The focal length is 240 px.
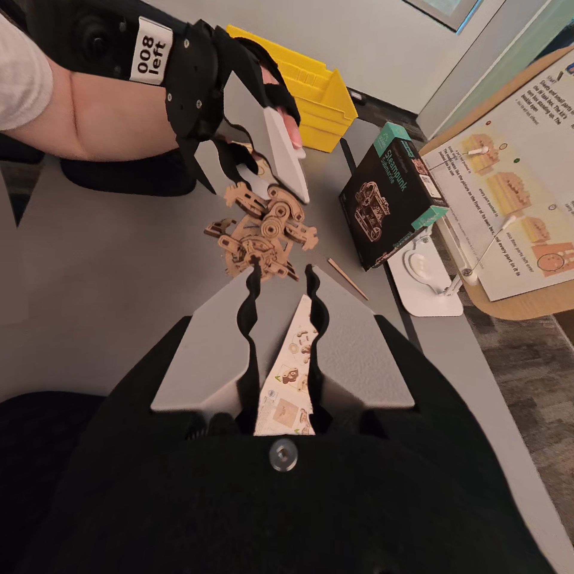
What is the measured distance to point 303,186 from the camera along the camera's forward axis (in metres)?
0.16

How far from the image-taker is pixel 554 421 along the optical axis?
145.8 centimetres

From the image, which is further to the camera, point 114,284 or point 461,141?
point 461,141

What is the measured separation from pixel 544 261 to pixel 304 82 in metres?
0.67

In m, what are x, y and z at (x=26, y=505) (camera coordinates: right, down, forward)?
(-0.213, 0.178, 0.196)

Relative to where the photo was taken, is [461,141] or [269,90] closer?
[269,90]

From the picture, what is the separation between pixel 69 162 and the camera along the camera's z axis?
0.34 meters

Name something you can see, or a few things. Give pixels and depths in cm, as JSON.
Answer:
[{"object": "tan plywood model", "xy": [264, 236], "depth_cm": 17.0}, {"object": "booklet", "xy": [292, 382], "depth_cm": 32.5}, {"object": "thin wooden stick", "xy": [348, 279], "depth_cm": 44.7}, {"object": "black box", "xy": [391, 201], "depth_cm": 40.3}]

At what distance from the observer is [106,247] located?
1.079 feet

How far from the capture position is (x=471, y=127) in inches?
15.48

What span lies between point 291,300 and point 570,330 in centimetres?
271.7

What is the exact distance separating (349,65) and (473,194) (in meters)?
3.00

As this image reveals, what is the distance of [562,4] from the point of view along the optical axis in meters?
2.02

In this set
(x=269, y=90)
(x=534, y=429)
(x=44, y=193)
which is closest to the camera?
(x=269, y=90)

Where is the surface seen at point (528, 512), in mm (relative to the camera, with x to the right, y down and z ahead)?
(363, 339, 362)

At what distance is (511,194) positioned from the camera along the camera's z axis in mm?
336

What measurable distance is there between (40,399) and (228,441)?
11.57 inches

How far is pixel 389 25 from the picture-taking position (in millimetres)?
2232
